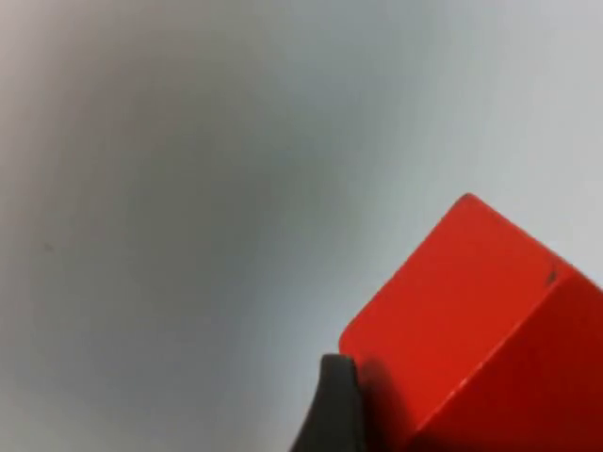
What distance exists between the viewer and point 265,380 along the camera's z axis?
301mm

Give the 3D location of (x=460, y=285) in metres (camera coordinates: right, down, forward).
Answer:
(0.031, 0.008, 0.112)

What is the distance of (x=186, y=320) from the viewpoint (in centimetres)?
29.5

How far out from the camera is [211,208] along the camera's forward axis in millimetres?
289

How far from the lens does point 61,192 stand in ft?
0.930

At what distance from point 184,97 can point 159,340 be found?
0.123 metres

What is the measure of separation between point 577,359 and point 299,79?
0.219 m

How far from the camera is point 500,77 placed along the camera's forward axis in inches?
11.48

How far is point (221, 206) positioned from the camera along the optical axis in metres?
0.290

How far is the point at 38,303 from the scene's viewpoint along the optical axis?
11.38 inches

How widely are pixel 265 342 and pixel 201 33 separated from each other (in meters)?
0.157

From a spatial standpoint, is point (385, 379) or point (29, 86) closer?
point (385, 379)

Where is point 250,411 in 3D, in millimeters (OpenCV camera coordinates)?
(-26, 89, 302)

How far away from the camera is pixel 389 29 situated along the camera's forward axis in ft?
0.934

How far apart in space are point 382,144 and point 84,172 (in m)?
0.148

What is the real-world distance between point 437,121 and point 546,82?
5.9cm

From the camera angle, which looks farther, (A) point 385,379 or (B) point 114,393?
(B) point 114,393

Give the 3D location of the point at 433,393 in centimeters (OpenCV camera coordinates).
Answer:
(2.3, 2.6, 9.8)

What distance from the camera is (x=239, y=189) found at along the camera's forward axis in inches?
11.38

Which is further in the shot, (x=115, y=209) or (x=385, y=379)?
(x=115, y=209)

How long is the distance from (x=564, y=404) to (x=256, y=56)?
0.228 metres
